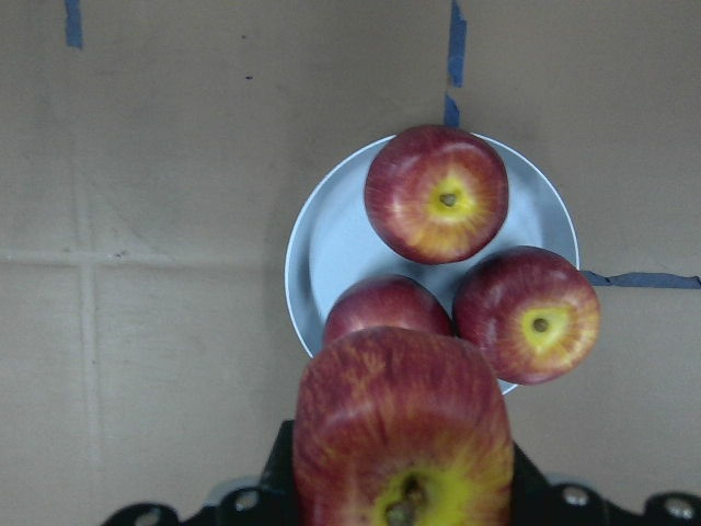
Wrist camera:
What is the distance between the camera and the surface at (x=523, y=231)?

It's roughly 32.8 centimetres from the lens.

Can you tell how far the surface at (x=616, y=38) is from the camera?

31.0 centimetres, roughly.

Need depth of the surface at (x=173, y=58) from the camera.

I'd estimate 31.2 centimetres.

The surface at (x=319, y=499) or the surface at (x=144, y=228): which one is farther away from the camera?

The surface at (x=144, y=228) is the more distant one.

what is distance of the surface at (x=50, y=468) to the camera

That's 36.7 centimetres.

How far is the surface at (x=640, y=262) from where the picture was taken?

About 33.9 centimetres from the camera.

